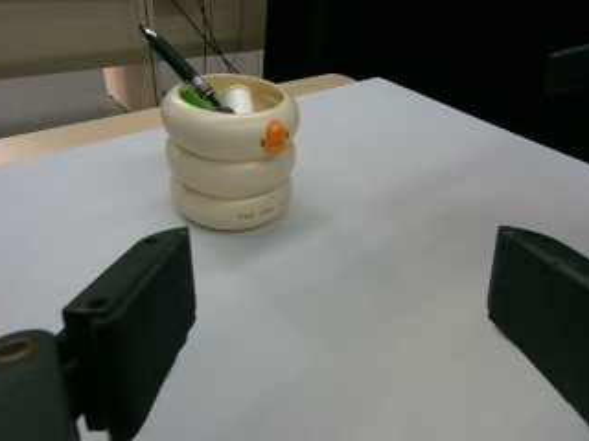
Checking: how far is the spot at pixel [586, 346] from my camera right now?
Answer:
Roughly 7.3 centimeters
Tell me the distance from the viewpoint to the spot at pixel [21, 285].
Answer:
Roughly 26.5 centimeters
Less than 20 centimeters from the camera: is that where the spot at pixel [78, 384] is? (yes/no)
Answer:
Yes
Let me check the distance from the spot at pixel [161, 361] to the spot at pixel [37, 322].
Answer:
Roughly 21.2 centimeters
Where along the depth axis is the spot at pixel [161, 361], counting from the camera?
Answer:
Roughly 7.8 centimeters
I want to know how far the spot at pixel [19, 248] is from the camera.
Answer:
Roughly 29.0 centimeters
